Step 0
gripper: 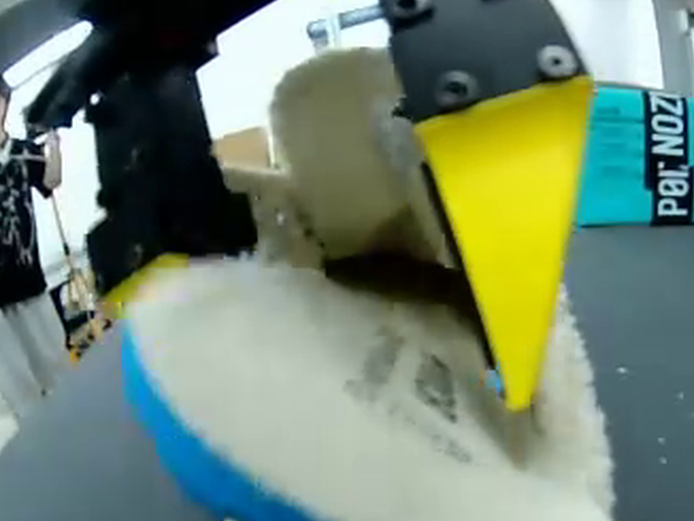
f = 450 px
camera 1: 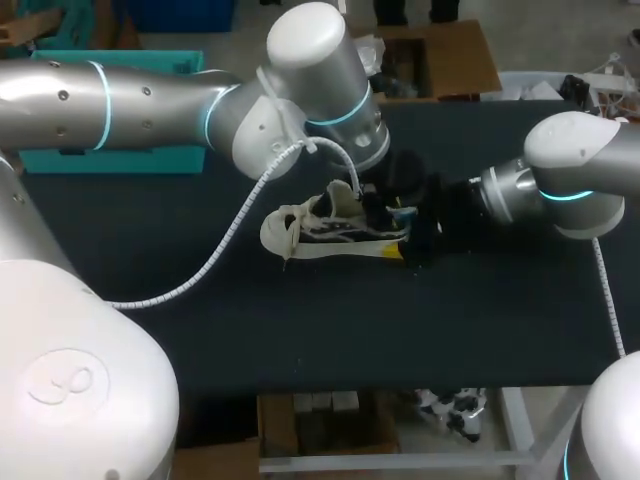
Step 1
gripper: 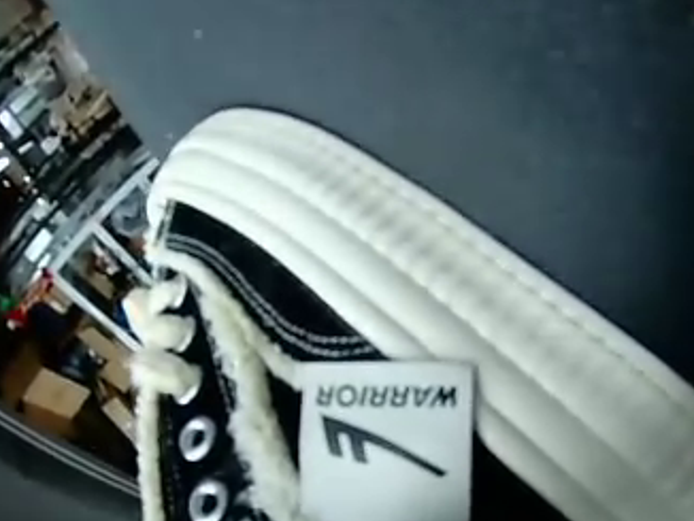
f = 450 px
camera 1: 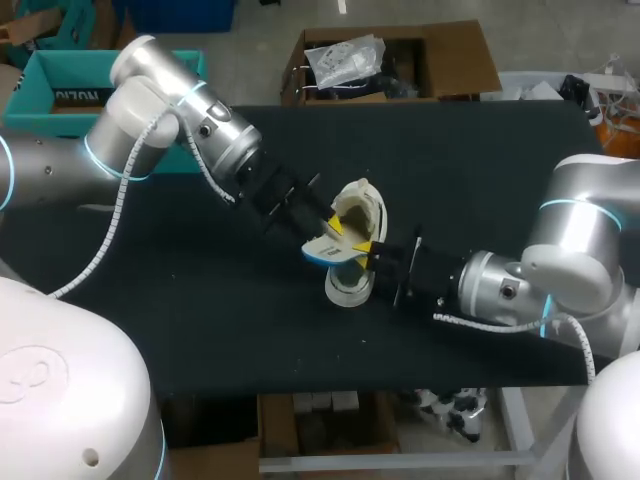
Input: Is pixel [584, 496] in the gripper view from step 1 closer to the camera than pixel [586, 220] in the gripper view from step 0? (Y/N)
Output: Y
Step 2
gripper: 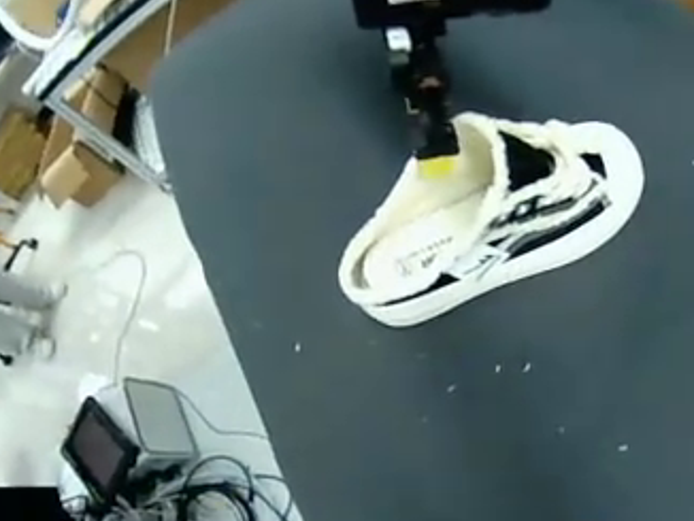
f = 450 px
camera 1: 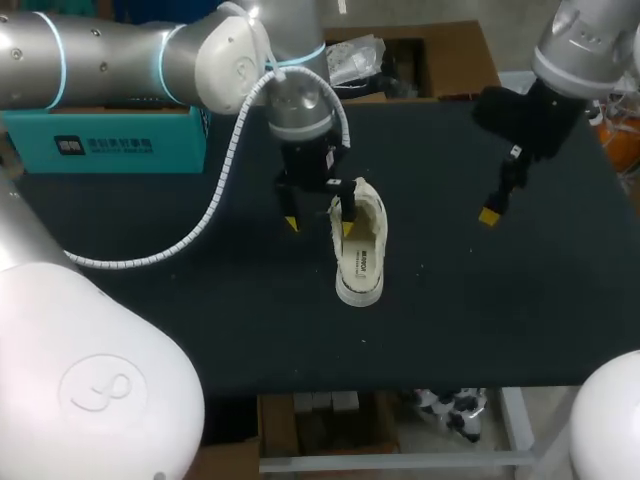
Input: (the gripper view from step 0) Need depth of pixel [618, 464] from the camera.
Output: 11.1 cm
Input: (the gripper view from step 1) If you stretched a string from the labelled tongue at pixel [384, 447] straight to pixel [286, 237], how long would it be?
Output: 5.4 cm
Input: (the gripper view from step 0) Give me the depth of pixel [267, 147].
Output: 184.8 cm
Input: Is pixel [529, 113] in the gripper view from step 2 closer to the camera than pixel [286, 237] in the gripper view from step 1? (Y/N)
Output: N
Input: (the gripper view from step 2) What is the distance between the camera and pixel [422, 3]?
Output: 20.9 cm
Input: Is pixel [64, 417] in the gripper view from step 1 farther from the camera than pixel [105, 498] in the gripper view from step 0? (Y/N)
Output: Y
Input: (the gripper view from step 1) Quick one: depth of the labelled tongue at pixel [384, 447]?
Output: 7.9 cm
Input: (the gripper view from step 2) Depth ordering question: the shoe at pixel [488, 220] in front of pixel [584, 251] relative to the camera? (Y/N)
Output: Y
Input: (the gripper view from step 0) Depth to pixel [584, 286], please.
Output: 26.1 cm
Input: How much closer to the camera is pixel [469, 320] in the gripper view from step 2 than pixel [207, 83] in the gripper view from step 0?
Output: 276.7 cm
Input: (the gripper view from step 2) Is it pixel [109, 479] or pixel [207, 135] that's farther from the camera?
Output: Pixel [109, 479]
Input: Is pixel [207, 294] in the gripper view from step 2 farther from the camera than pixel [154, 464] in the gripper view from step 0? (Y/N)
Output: Y
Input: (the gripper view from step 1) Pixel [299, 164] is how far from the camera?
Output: 11.5 cm
